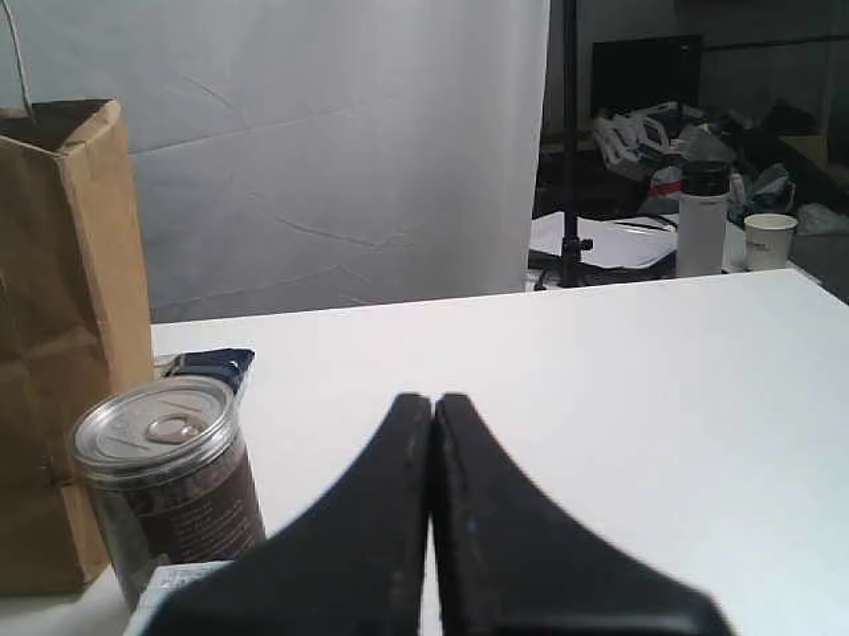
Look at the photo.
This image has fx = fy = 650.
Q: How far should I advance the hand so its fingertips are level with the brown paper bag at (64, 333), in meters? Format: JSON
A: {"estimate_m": 0.230}
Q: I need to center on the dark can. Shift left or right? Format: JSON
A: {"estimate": "left"}
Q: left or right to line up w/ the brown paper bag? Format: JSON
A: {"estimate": "left"}
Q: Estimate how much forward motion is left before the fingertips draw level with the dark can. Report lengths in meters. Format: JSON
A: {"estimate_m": 0.129}
